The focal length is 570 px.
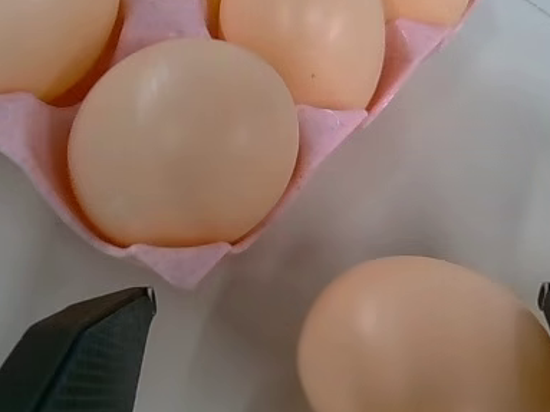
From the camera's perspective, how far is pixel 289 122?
104 mm

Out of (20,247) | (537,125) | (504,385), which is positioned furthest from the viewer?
(537,125)

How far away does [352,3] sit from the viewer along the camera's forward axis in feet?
0.392

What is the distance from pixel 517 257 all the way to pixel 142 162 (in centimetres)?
9.5

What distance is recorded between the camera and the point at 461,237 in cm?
13.9

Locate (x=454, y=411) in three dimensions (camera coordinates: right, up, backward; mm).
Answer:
(27, -31, -81)

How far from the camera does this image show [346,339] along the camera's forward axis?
0.301 feet

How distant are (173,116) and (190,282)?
28mm

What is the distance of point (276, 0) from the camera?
117 millimetres

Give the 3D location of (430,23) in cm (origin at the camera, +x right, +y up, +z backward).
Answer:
(4.1, 4.7, -14.9)

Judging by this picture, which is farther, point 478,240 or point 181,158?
point 478,240

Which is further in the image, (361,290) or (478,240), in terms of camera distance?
(478,240)

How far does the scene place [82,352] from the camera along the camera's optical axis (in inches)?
2.79

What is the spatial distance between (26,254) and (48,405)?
60 mm

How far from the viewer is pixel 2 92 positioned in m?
0.106

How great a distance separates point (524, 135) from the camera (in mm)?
164

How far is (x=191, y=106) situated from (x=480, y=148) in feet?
0.313

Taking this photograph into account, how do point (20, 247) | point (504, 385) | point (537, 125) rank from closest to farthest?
point (504, 385)
point (20, 247)
point (537, 125)

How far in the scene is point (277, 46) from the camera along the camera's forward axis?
0.388ft

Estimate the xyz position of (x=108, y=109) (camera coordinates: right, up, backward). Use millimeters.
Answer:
(-27, 16, -97)

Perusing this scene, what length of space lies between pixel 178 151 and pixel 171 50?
0.70 inches

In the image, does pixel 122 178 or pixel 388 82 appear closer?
pixel 122 178
